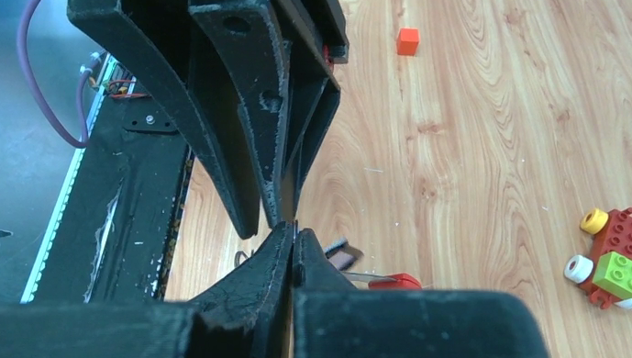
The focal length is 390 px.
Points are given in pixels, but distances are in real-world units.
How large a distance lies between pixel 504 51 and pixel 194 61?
0.551m

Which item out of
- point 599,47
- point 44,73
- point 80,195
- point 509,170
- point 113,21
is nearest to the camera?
point 113,21

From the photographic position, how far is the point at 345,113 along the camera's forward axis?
50.6 cm

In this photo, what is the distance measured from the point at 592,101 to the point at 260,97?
56.1cm

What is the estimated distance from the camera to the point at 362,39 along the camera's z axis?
1.871ft

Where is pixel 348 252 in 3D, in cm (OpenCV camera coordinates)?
(3.4, 7.9, 41.8)

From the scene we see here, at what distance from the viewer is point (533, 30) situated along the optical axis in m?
0.593

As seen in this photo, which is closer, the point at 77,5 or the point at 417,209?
the point at 77,5

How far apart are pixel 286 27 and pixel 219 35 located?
2.4cm

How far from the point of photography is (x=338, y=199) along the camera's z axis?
44.7cm

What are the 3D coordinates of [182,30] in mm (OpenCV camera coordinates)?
(-46, -51, 135)

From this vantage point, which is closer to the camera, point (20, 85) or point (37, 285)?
point (37, 285)

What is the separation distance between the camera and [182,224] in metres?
0.426

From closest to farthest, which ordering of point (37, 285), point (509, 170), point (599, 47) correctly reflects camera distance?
point (37, 285) → point (509, 170) → point (599, 47)

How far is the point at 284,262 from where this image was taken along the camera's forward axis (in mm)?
104

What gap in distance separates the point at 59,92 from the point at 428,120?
476 millimetres

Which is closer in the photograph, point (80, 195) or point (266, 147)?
point (266, 147)

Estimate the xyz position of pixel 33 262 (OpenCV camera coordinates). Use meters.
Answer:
(-0.292, 0.087, 0.396)

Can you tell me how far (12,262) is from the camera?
0.395 meters

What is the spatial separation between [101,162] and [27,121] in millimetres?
119

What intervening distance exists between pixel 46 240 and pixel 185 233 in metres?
0.145

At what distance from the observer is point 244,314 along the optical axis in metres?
0.069

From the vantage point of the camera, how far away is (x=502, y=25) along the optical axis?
59.6cm
